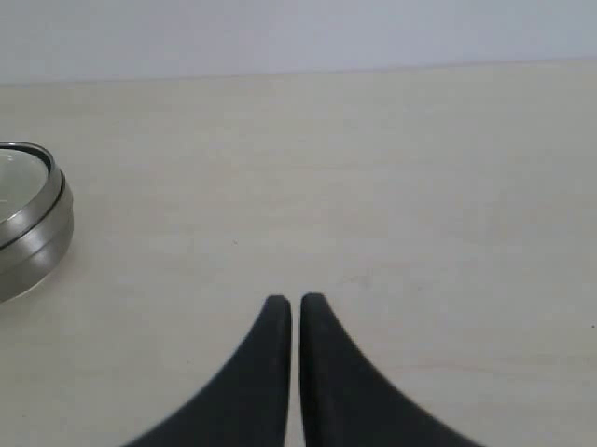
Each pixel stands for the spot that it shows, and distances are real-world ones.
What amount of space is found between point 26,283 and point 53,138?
10.88 inches

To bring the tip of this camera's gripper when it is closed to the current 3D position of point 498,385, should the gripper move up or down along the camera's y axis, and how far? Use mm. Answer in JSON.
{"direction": "down", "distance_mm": 73}

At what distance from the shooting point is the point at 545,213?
382mm

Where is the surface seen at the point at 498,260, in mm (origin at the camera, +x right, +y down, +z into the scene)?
(150, 41, 345)

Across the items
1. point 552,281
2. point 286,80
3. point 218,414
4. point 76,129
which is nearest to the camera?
point 218,414

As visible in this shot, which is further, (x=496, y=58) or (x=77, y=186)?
(x=496, y=58)

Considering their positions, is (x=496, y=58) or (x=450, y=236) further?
(x=496, y=58)

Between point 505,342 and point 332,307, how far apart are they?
0.364ft

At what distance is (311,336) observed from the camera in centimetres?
9.4

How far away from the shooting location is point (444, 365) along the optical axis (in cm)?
28.1

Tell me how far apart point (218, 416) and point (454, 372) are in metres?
0.246

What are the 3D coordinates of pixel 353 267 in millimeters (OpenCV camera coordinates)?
(43, 48, 351)

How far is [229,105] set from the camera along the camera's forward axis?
0.597 m

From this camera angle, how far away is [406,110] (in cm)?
54.9

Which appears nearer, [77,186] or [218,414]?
[218,414]

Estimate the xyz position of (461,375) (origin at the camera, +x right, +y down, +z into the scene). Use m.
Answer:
(0.097, 0.102, 0.275)

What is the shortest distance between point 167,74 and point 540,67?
0.518 m

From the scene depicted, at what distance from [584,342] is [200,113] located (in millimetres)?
470

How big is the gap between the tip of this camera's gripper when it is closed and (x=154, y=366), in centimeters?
21.1

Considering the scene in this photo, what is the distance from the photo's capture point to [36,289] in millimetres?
358

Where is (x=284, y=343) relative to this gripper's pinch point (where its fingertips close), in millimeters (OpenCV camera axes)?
(-2, -4, -28)

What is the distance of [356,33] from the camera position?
2.043 ft

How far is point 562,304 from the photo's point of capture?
31.0 centimetres

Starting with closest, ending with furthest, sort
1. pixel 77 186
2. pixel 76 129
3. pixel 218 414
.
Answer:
pixel 218 414 < pixel 77 186 < pixel 76 129

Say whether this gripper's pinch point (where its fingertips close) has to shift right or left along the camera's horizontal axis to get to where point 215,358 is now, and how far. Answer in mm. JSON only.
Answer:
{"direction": "left", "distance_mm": 52}

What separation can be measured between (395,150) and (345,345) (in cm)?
40.9

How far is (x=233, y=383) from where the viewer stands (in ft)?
0.250
